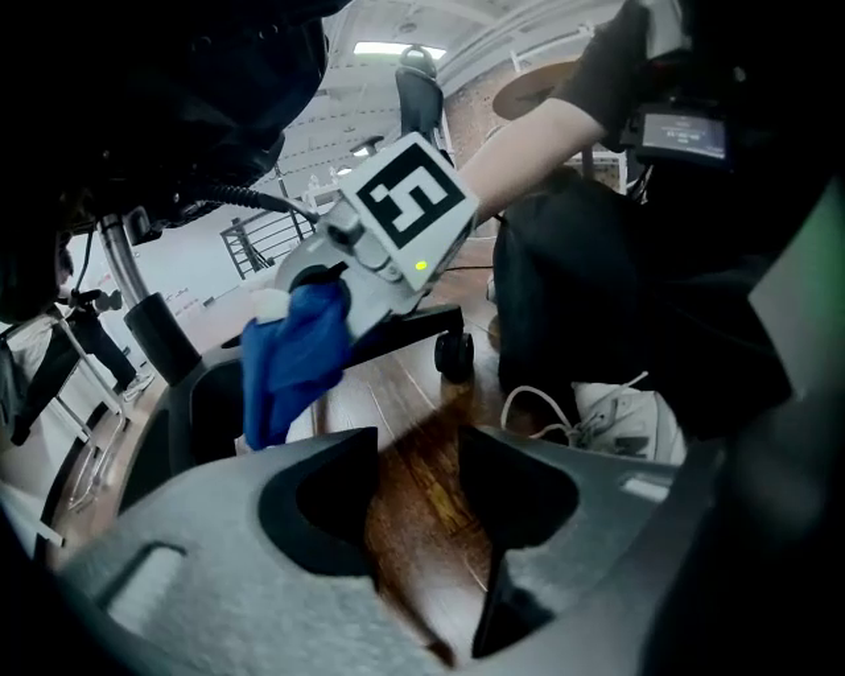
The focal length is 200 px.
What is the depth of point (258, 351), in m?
0.11
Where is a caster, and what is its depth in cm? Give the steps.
Position in the image: (456, 353)
Edge pixels: (435, 356), (473, 356)
Span in pixels = 473 - 435 = 38 px
Real span: about 4.8 cm
Distance from the camera = focal length * real span / span in pixels = 200 * 4.8 / 38 = 25.3 cm
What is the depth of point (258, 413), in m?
0.11
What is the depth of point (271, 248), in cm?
233.2
